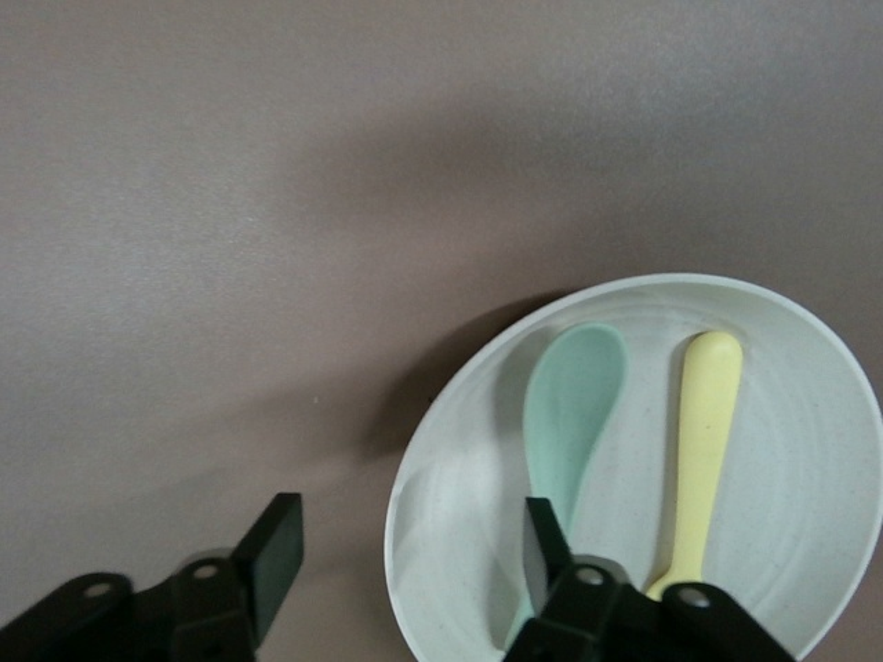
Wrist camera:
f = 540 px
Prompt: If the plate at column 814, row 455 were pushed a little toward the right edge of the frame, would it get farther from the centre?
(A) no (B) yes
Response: (B) yes

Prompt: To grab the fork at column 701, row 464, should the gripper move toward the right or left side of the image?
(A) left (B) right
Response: (B) right

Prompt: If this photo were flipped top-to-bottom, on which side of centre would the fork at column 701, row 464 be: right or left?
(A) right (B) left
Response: (A) right

